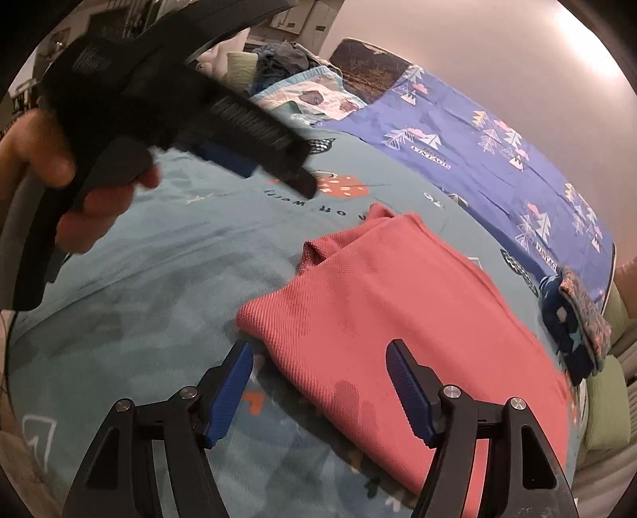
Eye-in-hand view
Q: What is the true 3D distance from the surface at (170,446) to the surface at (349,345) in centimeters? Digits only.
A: 10.5
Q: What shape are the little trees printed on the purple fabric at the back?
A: Triangular, like fir trees
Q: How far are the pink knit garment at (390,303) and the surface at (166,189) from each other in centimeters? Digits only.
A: 35.3
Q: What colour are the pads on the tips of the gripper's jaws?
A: The pads on the jaw tips are dark blue.
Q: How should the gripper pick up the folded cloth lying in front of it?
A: Pinch a raised fold or edge of the cloth gently and lift slowly, so the sheet underneath isn't caught too.
